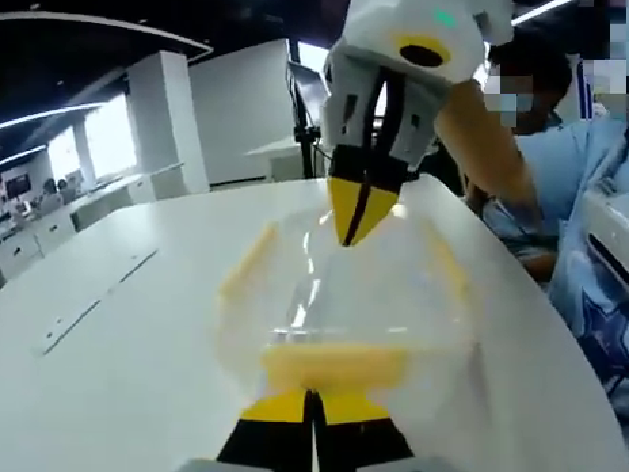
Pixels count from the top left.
Operator: Guess how far point x=415, y=179 is from the lens. In centimeters, please. Answer in JSON.
Robot: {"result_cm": 71}
Operator: How far does point x=483, y=362 lie from the point of view of this shot (centimeters)? Answer in JSON.
Robot: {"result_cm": 17}
Operator: How far does the camera sit from point x=138, y=456 (centimeters)? Answer in JSON.
Robot: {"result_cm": 12}
Operator: Point x=331, y=242 — depth (centimeters)? Answer in JSON.
Robot: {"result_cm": 41}
Operator: From the camera, how far is point x=217, y=160 (centimeters)? Answer in JSON.
Robot: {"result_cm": 479}
